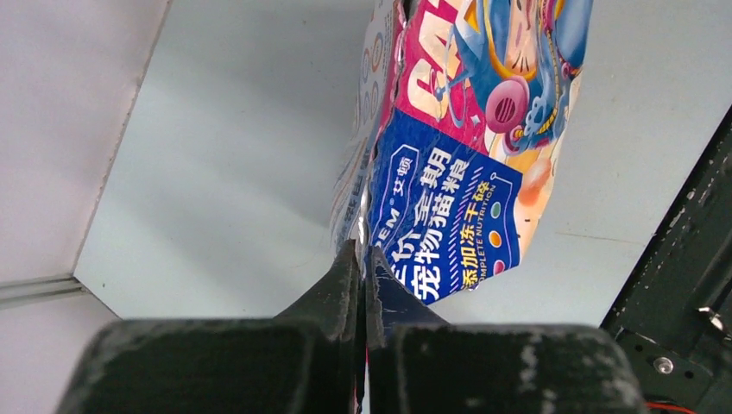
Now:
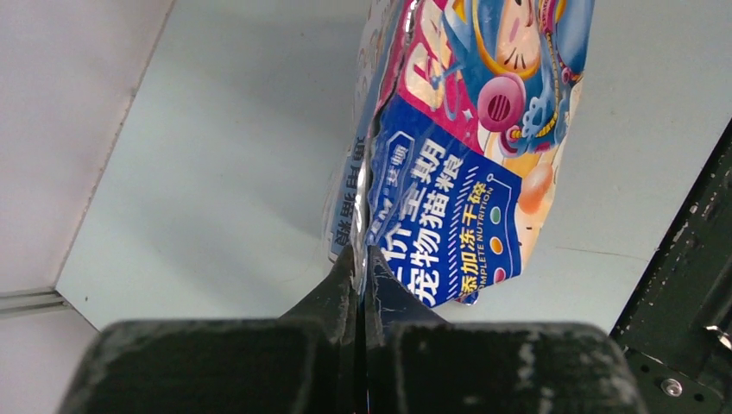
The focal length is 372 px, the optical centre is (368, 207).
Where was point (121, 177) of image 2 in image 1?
[130, 167]
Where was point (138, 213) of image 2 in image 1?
[149, 202]
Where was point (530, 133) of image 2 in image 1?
[531, 131]
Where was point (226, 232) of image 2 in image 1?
[235, 220]
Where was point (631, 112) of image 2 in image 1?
[632, 99]
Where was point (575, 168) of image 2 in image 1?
[575, 156]
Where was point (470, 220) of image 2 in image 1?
[472, 216]
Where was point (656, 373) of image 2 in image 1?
[649, 352]
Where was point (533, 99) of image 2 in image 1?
[536, 99]
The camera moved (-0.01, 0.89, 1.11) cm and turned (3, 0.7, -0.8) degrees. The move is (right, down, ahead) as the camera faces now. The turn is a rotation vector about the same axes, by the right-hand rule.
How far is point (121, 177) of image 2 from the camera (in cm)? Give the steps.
In image 1: (130, 167)
Lens distortion: small
Corrected for the turn = (130, 167) rotated by (-3, -0.7, 0.8) degrees = (125, 183)
Disparity in y = 183 - 177 = 6 px, too small to triangulate
Depth ≈ 58.0 cm
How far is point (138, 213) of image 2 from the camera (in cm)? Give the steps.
In image 1: (149, 202)
Lens distortion: small
Corrected for the turn = (149, 202) rotated by (-3, -0.7, 0.8) degrees = (143, 218)
Disparity in x = 143 - 138 = 5 px, too small to triangulate
Depth ≈ 55.9 cm
